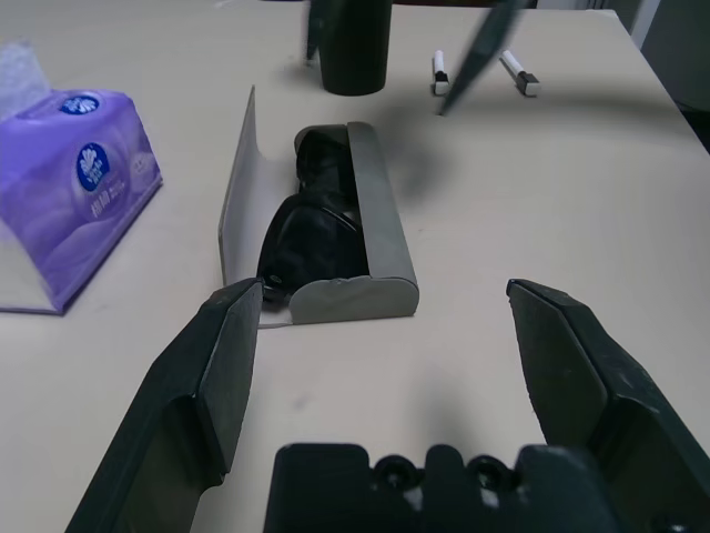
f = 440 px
From the camera's point of view, is the spot at [595, 199] more than 200 mm away? (Y/N) Answer: Y.
Say the depth of the black tapered cup located at [352, 48]. Tell me briefly. Answer: 370 mm from the camera.
Please report the distance between the lens and the spot at [101, 288]. Tell me briefly. Answer: Somewhere near 221 mm.
Does the spot at [403, 416] fall at a range of less than 260 mm from the camera? (Y/N) Answer: Y.
How far away from the viewer does the spot at [467, 228] sit? Tell me briefly. Answer: 248 mm from the camera.
Camera-to-spot at [19, 413] range? Tell me briefly. Answer: About 171 mm.
Could you estimate how far the spot at [111, 176] is from the camera? Answer in a sentence. Answer: It's roughly 236 mm from the lens.
